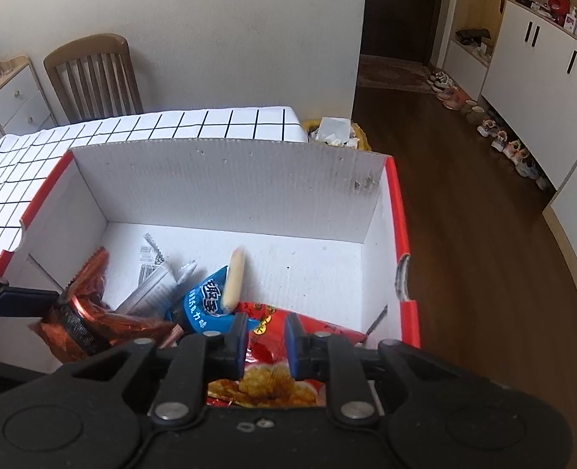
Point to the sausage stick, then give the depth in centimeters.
(x=232, y=279), 22.9 centimetres
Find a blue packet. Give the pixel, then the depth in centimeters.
(x=205, y=301), 20.4 centimetres
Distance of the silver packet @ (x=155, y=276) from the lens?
Somewhere near 21.6 centimetres.
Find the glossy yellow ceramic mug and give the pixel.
I can't tell, because I don't see any glossy yellow ceramic mug.
